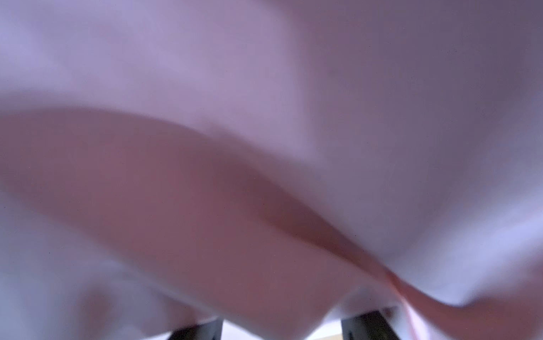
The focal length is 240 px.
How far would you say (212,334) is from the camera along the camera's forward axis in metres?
0.07

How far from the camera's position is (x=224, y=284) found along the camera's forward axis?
0.08m

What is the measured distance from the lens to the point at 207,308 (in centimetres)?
8.2

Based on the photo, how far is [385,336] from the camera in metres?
0.07
